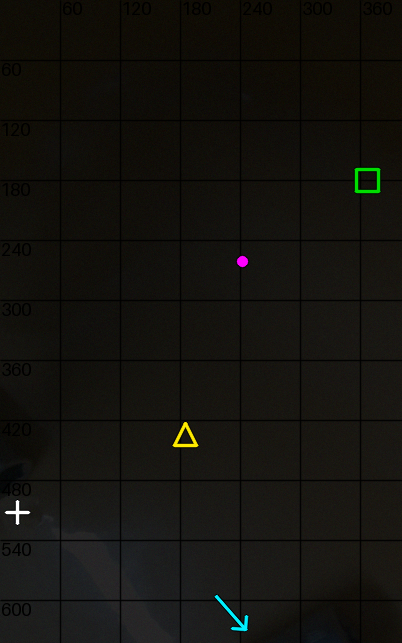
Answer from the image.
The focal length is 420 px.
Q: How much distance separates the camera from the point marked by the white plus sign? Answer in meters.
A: 0.099 meters
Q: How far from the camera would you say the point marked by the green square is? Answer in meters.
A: 0.097 meters
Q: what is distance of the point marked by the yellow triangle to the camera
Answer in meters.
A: 0.093 meters
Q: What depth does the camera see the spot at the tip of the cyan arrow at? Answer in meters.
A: 0.078 meters
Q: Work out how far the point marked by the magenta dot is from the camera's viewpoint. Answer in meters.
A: 0.101 meters
